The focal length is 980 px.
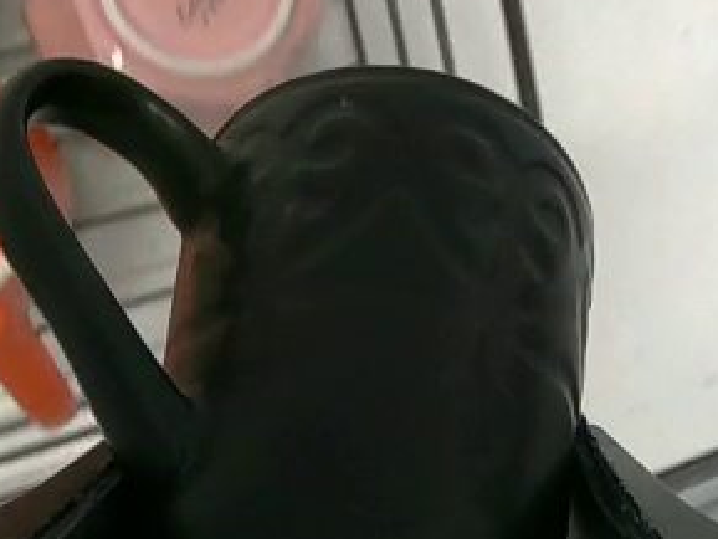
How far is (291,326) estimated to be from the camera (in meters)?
0.118

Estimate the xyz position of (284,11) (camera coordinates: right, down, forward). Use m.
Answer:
(-0.018, -0.063, 0.243)

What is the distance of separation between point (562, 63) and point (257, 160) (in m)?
0.301

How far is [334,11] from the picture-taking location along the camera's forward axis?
0.384 metres

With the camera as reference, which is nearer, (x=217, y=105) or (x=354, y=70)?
(x=354, y=70)

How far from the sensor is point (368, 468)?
0.106 m

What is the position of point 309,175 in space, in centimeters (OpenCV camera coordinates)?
(-0.7, -1.3, 13.4)

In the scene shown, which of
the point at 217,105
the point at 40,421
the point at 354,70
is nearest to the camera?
the point at 354,70

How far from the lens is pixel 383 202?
128 mm

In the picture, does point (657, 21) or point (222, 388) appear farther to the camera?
point (657, 21)

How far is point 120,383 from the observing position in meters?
0.116

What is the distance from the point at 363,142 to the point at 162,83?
11.4 cm

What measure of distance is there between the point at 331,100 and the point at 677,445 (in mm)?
366

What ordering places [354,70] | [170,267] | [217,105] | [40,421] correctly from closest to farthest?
[354,70]
[217,105]
[40,421]
[170,267]

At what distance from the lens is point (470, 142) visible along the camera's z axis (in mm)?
136

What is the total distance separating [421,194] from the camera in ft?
0.424

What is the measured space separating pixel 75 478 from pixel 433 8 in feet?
1.035

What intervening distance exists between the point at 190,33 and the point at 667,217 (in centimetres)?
27.4

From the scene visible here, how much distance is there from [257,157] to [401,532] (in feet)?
0.203

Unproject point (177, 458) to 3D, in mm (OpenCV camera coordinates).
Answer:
(-21, 22, 113)

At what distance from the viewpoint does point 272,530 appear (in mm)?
103

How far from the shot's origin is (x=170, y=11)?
0.235 meters
